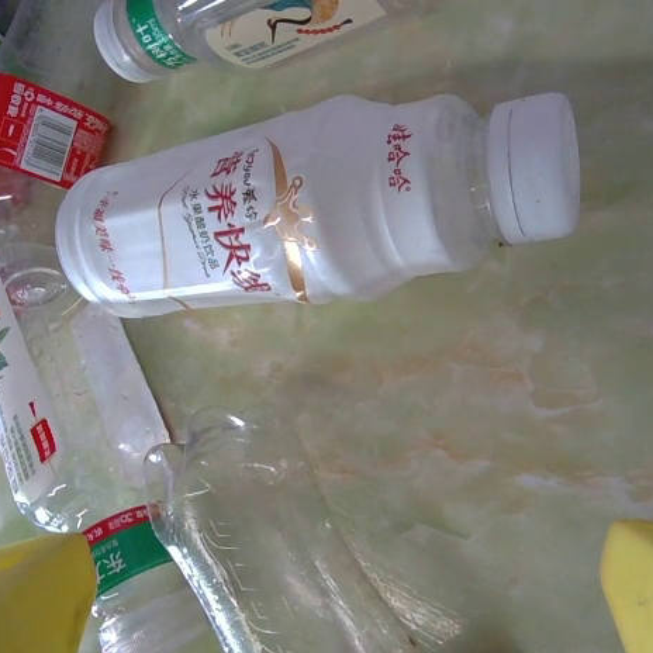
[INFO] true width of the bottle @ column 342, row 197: 61 mm
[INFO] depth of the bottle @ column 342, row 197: 158 mm
